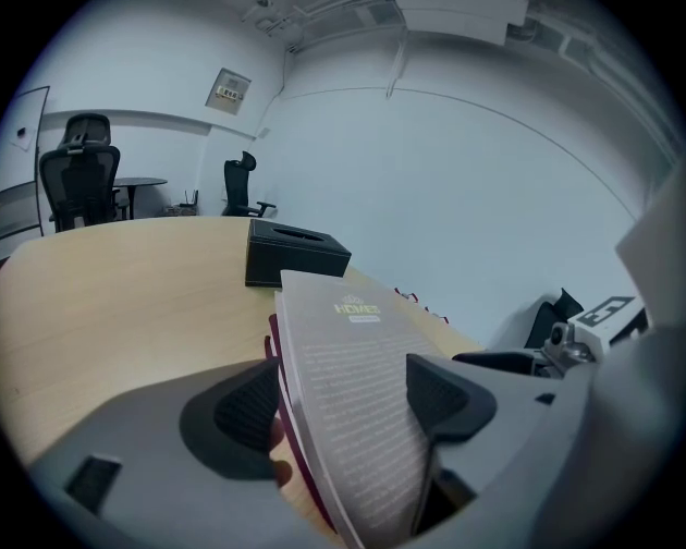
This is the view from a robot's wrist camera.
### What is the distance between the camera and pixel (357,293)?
About 22.3 cm

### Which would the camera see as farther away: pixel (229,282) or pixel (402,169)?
Pixel (402,169)

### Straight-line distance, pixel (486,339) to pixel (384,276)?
About 99.1 cm

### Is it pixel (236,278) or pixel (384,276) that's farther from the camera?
Pixel (384,276)

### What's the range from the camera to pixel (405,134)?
About 103.2 cm

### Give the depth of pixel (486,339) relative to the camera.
About 99.4 cm

